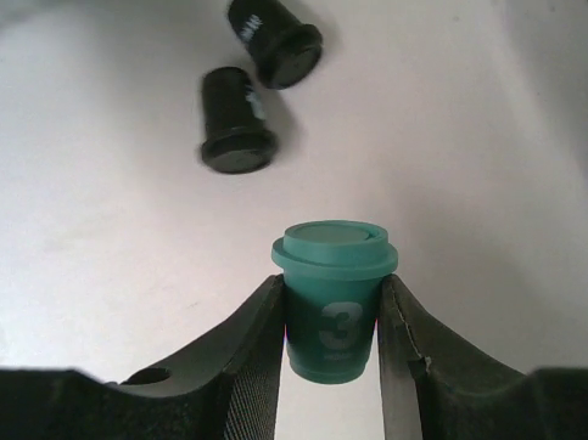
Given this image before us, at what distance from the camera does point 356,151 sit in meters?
0.241

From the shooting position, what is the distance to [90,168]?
23.1cm

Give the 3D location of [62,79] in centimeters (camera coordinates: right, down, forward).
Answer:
(-10.9, -6.6, 23.5)

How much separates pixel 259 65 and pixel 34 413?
0.667ft

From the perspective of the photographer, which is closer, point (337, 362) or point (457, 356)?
point (457, 356)

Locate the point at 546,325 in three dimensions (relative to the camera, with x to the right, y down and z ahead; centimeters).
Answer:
(13.1, 5.5, 23.7)

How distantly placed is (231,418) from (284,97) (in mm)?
201

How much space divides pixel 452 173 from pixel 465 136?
0.85 inches

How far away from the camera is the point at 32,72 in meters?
0.235

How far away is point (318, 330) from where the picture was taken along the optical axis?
12.8 cm

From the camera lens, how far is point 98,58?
238mm

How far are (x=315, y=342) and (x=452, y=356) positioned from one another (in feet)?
0.181

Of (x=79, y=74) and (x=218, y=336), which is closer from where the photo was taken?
(x=218, y=336)

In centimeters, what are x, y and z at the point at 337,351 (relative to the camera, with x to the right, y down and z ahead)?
(1.2, 3.6, 13.0)

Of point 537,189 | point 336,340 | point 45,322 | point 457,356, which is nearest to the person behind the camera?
point 457,356

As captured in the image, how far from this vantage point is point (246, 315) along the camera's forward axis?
108 millimetres

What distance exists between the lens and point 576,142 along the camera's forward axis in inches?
9.88

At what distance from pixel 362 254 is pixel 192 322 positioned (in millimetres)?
127

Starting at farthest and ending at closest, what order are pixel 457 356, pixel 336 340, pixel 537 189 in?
pixel 537 189 → pixel 336 340 → pixel 457 356

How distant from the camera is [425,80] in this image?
249 mm

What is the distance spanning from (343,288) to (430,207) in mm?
133

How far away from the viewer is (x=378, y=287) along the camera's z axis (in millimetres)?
129
